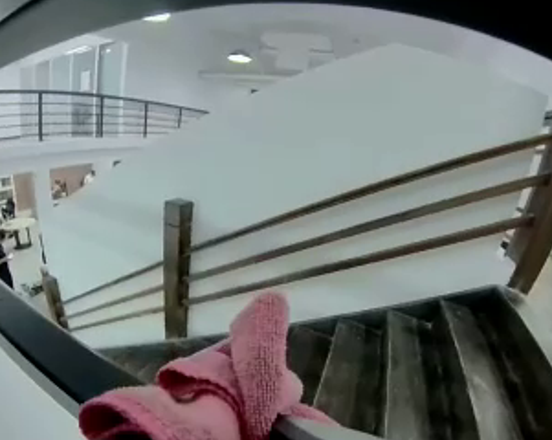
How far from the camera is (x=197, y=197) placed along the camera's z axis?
1.613 meters

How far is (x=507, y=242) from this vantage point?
1089 millimetres

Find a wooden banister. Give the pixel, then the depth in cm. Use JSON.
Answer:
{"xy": [367, 224], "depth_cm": 127.6}

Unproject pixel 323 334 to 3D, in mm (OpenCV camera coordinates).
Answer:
(254, 578, 1323)

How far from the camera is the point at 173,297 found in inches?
67.86

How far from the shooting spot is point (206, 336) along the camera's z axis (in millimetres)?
1692

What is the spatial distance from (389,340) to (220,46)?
22.268 feet

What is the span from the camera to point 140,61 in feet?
16.421

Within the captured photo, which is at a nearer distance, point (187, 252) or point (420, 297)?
point (420, 297)

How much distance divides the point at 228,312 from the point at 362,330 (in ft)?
2.730

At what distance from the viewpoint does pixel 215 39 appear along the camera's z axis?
574.5 cm

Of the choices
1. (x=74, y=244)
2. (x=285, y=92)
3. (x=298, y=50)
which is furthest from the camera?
(x=298, y=50)

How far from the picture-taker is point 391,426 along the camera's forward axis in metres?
0.599

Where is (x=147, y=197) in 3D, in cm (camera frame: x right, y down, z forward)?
(-84.5, -17.6, 175.3)

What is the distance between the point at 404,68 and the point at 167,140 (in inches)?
51.20

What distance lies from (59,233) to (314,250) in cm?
240.9

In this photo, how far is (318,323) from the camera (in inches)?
53.27

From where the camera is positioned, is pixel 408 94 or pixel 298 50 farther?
pixel 298 50
